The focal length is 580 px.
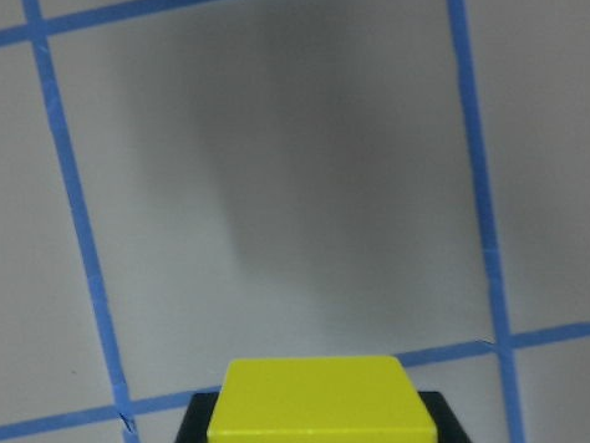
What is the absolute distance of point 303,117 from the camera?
33.6cm

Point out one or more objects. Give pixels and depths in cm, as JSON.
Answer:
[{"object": "yellow block", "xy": [320, 438], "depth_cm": 13.2}]

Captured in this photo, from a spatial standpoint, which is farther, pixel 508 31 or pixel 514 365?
pixel 514 365

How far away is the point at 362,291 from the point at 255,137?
112 mm

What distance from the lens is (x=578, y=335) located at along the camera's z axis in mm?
356

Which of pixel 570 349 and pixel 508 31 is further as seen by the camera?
pixel 570 349

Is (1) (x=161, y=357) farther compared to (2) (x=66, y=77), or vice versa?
(1) (x=161, y=357)

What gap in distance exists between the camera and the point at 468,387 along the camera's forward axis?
359mm

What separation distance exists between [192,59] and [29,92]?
9.7cm

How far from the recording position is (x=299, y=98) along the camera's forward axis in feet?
1.10

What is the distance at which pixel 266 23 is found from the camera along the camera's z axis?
32.8 cm

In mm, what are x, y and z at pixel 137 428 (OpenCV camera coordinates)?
(-98, 130, 358)

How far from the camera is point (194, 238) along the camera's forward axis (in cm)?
34.4

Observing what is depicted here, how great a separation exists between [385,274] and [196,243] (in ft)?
0.38

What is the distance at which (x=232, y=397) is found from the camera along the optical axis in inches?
5.84

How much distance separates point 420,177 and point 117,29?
0.639ft

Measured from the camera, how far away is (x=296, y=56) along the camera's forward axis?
33.1cm

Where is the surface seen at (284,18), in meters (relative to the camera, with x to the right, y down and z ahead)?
(-0.006, -0.116, 0.328)
